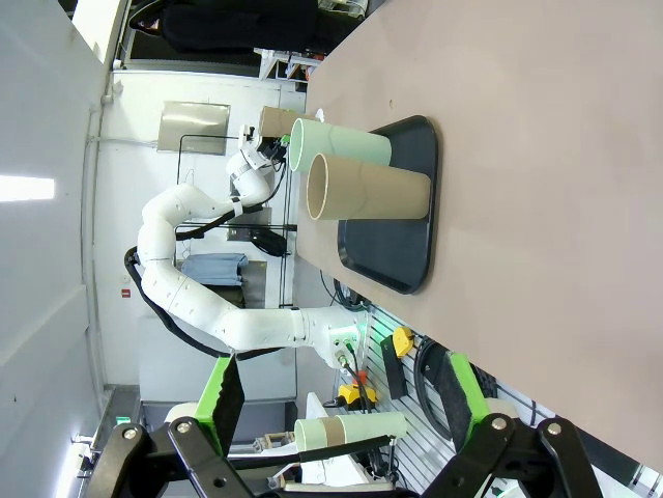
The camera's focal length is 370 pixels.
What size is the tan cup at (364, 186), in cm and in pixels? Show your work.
Actual span: about 16.7 cm
Edge pixels: (307, 186), (429, 186)
Span in pixels = 429 - 307 = 122 px
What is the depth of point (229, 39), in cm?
202.5
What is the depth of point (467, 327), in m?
0.42
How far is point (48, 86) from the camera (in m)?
2.17
